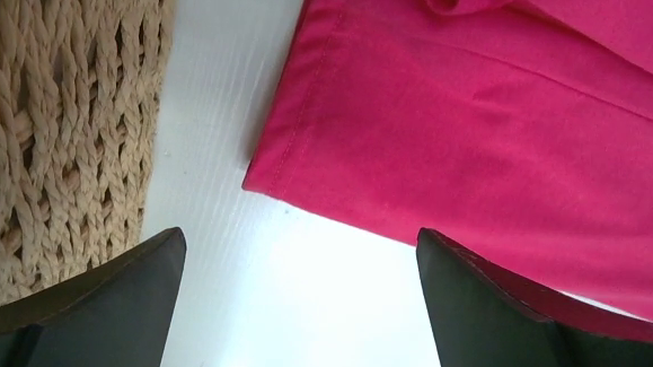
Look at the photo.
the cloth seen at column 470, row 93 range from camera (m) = 0.184
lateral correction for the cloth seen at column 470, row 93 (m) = right 0.078
